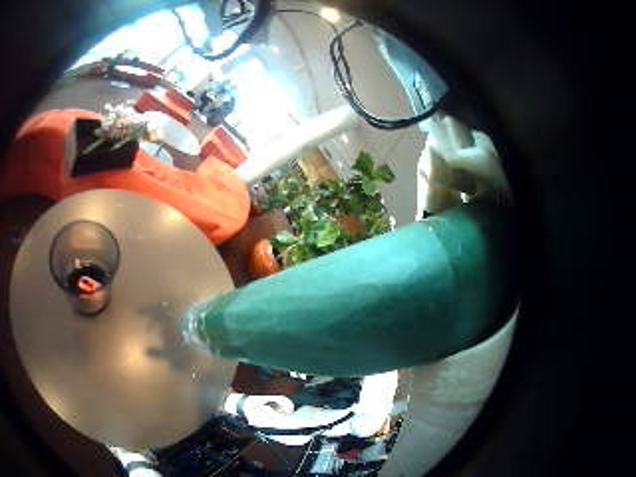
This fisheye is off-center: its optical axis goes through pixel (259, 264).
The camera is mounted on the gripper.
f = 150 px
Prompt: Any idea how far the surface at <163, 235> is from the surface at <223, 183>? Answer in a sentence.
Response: That's roughly 1.75 m.

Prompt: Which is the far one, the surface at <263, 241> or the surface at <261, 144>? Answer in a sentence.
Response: I think the surface at <261, 144>.

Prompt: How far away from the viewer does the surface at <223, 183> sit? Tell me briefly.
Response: 1.93 m, roughly.

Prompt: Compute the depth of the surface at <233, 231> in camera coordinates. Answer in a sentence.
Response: Its depth is about 1.69 m.

